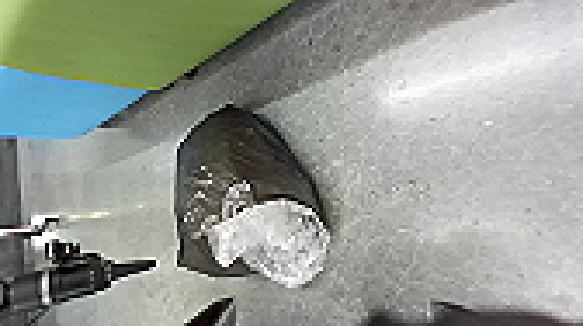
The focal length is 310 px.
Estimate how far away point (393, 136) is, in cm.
54.4
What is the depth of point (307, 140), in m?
0.656
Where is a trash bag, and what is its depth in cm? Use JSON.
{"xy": [251, 213], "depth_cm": 51.3}
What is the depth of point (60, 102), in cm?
81.5
